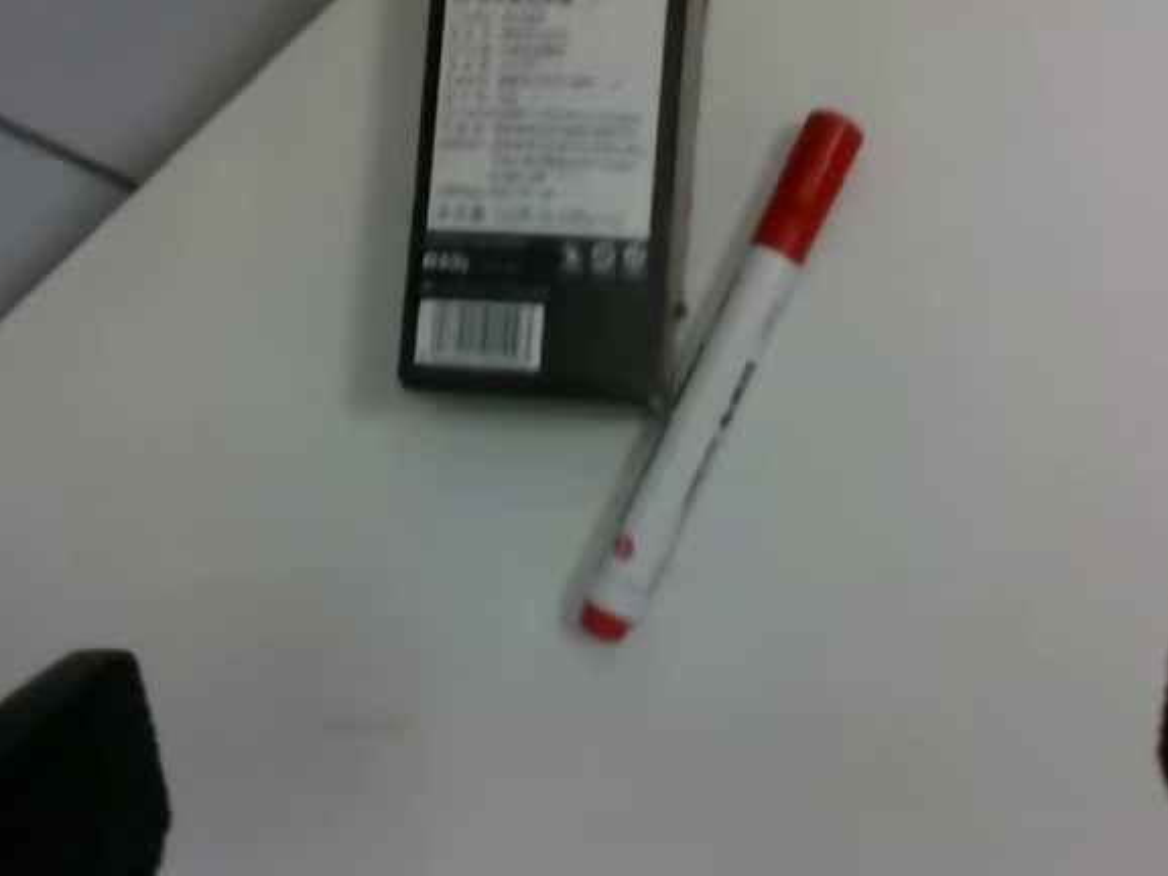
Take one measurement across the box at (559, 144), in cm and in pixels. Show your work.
Real size ≈ 6.5 cm
Endpoints: (424, 133), (691, 156)
Apparent size = √((691 - 424)² + (156 - 133)²) = 268 px
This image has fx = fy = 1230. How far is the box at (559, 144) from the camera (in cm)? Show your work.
Depth = focal length × real size / apparent size = 1230 × 6.5 / 268 = 29.8 cm
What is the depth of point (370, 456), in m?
0.316
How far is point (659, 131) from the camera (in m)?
0.290
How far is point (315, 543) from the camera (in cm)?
31.5
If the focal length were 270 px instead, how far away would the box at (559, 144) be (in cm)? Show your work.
Depth = focal length × real size / apparent size = 270 × 6.5 / 268 = 6.5 cm
